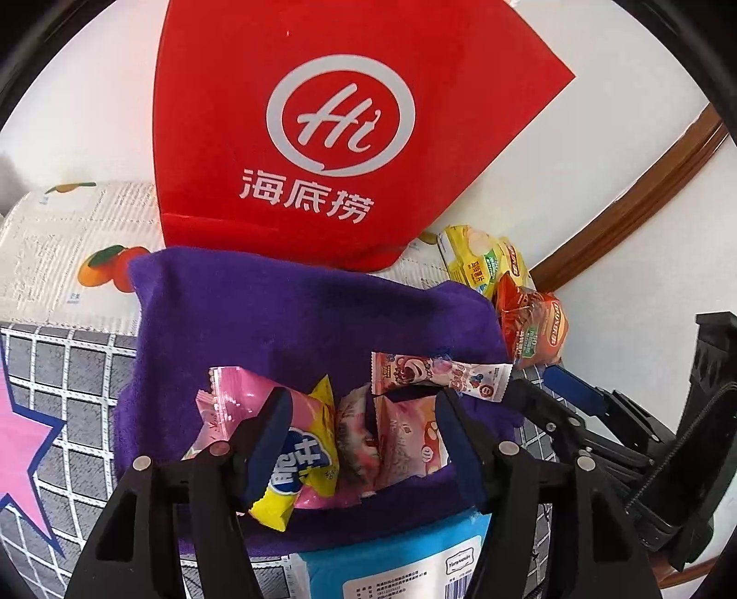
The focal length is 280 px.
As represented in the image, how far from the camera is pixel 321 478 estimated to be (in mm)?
138

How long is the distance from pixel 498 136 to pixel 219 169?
7.25 inches

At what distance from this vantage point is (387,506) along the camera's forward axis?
0.193 metres

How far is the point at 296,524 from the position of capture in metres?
0.147

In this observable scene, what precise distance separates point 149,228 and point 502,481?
1.036ft

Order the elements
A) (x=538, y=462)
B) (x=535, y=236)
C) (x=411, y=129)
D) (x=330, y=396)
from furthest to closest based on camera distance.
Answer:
(x=535, y=236), (x=330, y=396), (x=411, y=129), (x=538, y=462)

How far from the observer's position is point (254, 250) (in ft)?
0.724

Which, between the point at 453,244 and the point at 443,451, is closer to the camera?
the point at 443,451

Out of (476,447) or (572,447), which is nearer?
(476,447)

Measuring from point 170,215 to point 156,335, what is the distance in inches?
3.74

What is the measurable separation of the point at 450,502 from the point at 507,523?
0.214 m

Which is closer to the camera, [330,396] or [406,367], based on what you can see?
[330,396]

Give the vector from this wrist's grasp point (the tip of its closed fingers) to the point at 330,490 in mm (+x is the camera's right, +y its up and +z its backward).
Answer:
(-19, -65, -13)

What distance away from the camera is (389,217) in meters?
0.212

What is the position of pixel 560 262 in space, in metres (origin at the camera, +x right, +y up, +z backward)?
(0.446, 0.131, -0.518)

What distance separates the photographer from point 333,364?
0.231m

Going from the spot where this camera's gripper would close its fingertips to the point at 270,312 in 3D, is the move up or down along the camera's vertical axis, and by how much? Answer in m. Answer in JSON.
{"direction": "up", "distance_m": 0.041}

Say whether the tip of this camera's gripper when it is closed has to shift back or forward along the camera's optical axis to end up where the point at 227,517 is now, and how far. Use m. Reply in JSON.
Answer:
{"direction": "back", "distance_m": 0.082}

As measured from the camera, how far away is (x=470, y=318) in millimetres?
299

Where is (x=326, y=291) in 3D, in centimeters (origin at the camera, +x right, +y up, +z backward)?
(-3.1, 2.4, -23.4)

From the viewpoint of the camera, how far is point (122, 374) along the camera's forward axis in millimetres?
148

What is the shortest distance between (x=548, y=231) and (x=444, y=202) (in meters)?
0.406

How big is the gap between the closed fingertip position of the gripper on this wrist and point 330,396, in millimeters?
62

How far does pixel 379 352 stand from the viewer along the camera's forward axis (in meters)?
0.256

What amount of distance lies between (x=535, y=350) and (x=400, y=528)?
28.7cm

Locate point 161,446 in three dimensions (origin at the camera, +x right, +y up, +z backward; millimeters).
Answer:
(-127, -79, -131)

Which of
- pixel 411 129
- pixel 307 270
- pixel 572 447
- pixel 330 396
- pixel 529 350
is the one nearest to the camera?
pixel 572 447
